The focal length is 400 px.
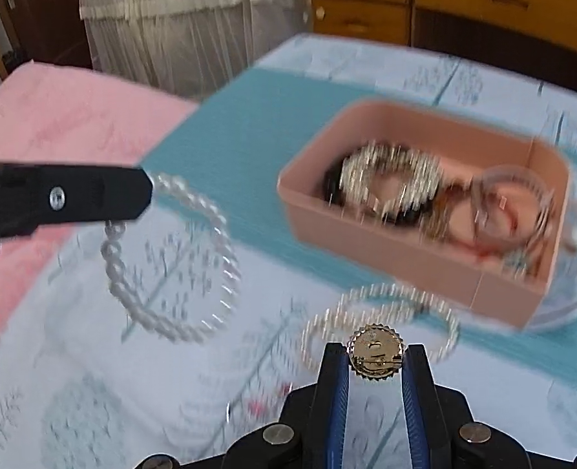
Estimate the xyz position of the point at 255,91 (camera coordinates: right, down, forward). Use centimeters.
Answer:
(-4.2, -16.2, 43.2)

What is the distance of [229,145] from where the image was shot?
369 millimetres

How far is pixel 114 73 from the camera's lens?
1820mm

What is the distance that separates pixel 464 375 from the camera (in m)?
0.195

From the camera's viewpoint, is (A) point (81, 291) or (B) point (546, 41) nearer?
(A) point (81, 291)

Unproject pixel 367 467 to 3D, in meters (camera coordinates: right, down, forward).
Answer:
(0.036, 0.119, 0.175)

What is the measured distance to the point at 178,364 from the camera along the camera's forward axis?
0.235m

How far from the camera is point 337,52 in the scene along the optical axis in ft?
1.535

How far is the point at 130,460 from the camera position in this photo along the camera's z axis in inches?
7.85

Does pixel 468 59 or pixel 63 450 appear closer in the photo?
pixel 63 450

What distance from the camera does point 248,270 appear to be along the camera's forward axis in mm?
271

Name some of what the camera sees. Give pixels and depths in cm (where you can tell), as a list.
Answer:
- clear beaded bracelet [174, 258]
- small round gold trinket [373, 349]: 12.0 cm

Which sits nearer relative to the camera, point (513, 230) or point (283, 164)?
point (513, 230)

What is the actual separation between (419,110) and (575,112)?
0.208 meters

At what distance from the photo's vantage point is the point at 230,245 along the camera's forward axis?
0.287 meters

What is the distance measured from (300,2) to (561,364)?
4.006ft

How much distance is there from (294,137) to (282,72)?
0.145 m

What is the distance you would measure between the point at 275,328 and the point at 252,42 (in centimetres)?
109.8
